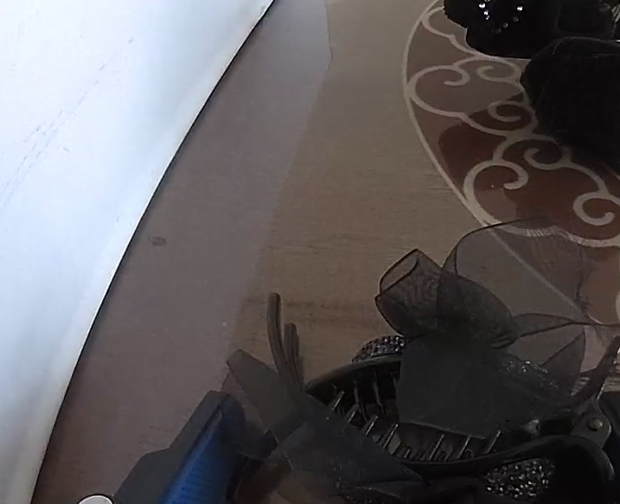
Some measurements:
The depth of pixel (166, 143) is 18.4 cm.
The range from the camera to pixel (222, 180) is 18.0 cm.
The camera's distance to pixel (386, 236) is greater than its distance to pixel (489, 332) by 5.9 cm.
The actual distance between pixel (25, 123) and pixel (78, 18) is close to 3.3 cm.
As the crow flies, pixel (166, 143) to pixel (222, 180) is 2.7 cm.
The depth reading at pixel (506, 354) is 9.1 cm.
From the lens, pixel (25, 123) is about 11.5 cm away.
